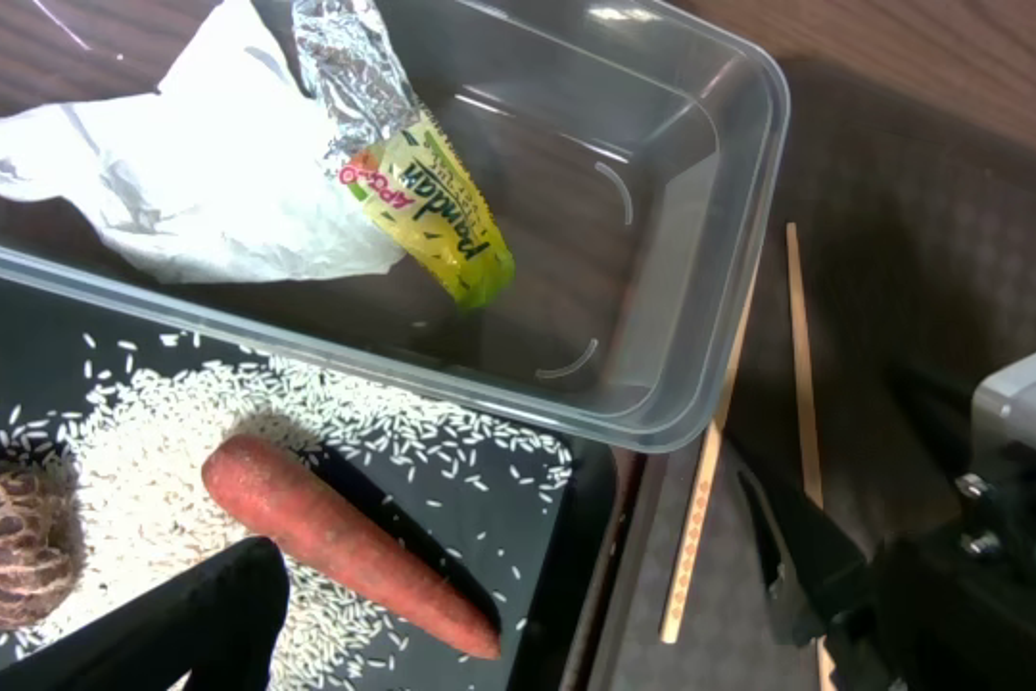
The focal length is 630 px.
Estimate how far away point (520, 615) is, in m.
0.27
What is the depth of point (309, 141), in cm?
23.8
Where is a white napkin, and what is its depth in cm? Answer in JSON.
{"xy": [183, 164], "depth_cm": 23.2}
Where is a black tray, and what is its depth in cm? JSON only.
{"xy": [25, 346], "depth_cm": 22.9}
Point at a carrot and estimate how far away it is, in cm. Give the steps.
Position in the image: (284, 505)
Edge pixels: (216, 451), (481, 657)
Apparent span = √((481 − 216)² + (657 − 451)²) = 336 px
Physical span ≈ 12.9 cm
Distance from the camera = focal length × physical span ÷ apparent span = 630 × 12.9 ÷ 336 = 24.2 cm
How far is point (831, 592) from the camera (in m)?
0.19
